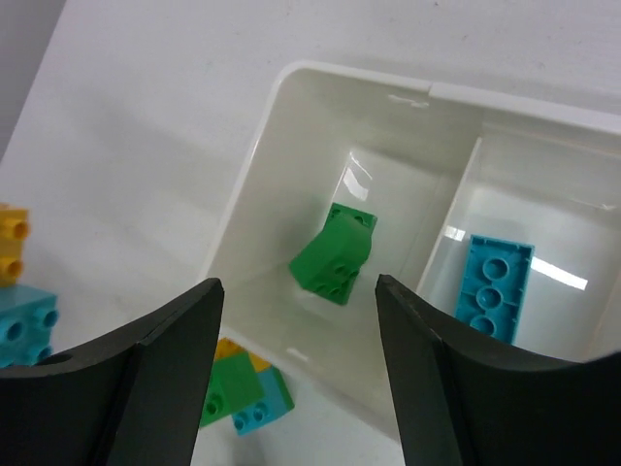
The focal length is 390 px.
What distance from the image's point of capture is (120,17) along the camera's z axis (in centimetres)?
39.2

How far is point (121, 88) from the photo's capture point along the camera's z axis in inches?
14.84

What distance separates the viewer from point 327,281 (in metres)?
0.249

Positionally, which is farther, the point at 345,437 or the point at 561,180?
the point at 345,437

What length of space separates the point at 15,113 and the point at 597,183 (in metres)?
0.582

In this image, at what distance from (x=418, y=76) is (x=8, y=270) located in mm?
254

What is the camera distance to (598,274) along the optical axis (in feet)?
0.669

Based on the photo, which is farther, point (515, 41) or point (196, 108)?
point (196, 108)

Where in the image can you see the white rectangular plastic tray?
(320,82)

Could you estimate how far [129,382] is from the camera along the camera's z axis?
76mm

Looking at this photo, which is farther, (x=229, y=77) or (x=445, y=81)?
(x=229, y=77)

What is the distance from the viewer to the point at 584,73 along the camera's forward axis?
0.222m

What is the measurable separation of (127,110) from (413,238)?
0.988 feet

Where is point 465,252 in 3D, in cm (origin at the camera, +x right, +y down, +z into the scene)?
(9.2, 1.0, 23.1)

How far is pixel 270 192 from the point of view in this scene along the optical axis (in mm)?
215

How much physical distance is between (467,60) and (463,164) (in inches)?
3.14

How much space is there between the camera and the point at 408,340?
4.08 inches

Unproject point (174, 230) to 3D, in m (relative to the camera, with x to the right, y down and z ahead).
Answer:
(-0.119, -0.005, 0.329)
